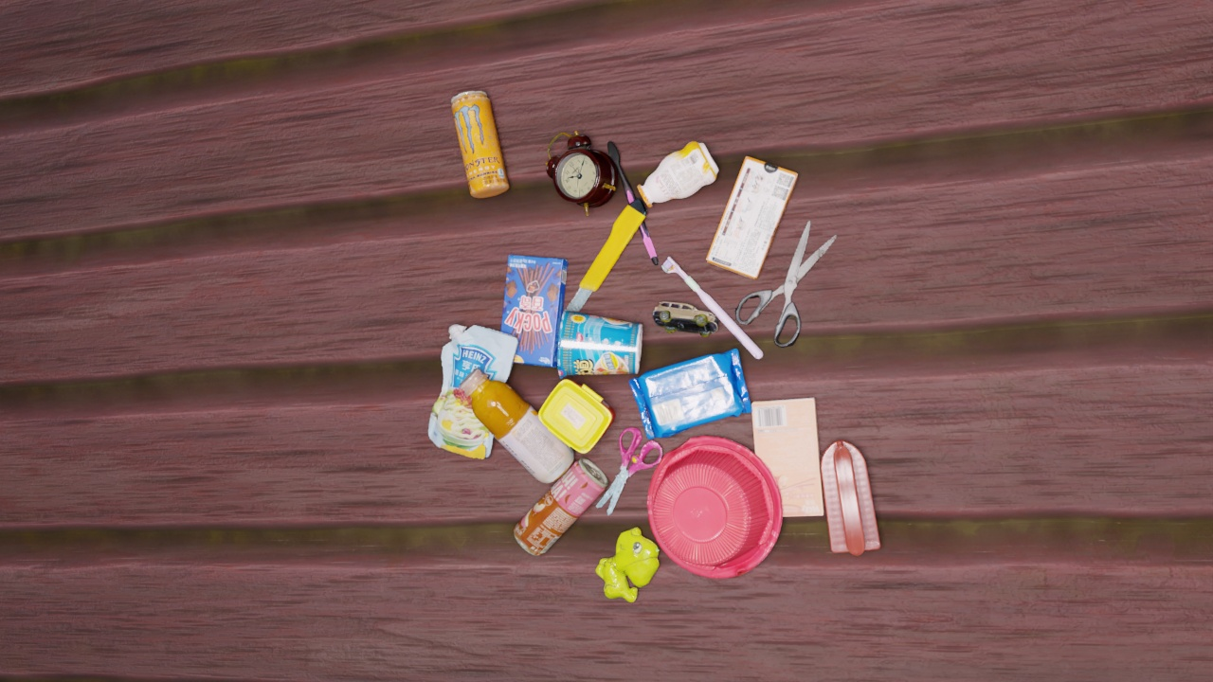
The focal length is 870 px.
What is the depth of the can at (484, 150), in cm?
126.6
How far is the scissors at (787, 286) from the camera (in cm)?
118.3
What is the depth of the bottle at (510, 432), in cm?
121.8
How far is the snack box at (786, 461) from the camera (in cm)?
117.2
